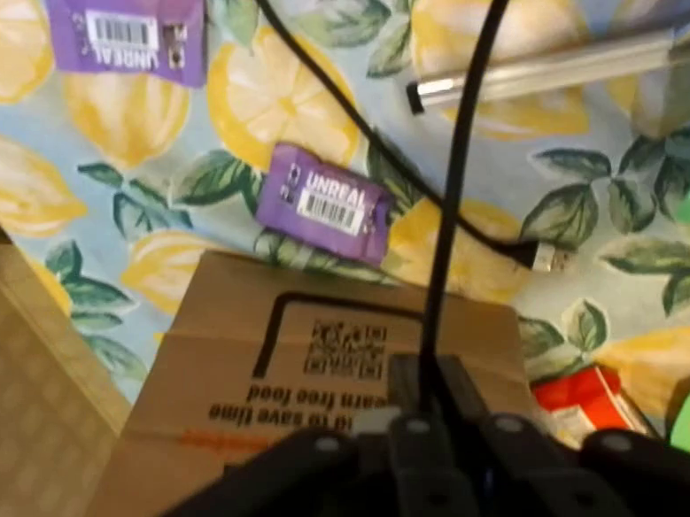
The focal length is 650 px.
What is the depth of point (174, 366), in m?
0.286
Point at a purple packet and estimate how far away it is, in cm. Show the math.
Position in the image: (118, 36)
Edges: (52, 43), (204, 43)
Apparent span = 204 − 52 = 152 px
Actual span ≈ 7.2 cm
Distance from the camera = focal length × actual span ÷ apparent span = 650 × 7.2 ÷ 152 = 30.8 cm
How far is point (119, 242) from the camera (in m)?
0.376
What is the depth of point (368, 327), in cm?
32.0
